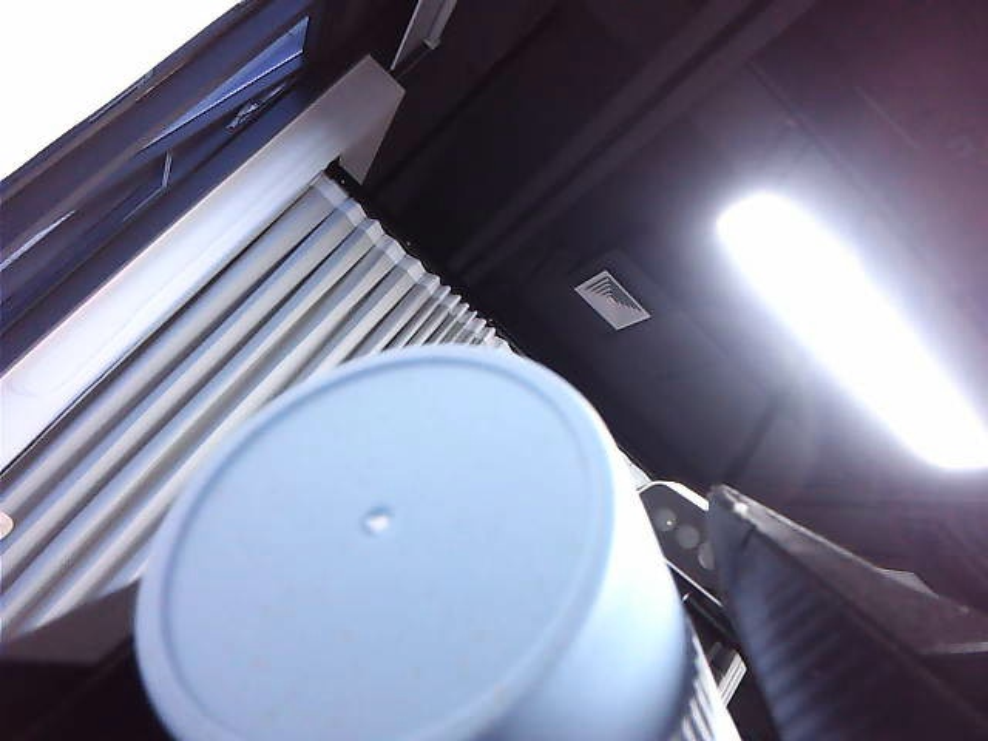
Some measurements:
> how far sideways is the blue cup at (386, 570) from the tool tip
Left: 0.013 m.
